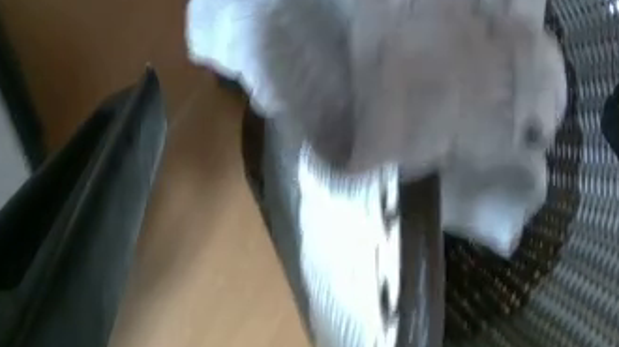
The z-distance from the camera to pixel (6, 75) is 40 centimetres.
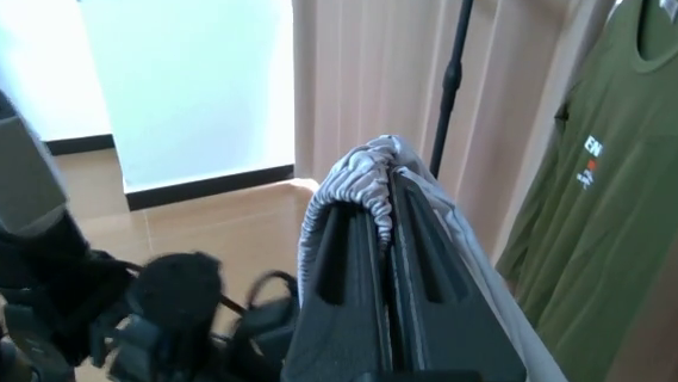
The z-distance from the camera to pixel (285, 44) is 168 centimetres.
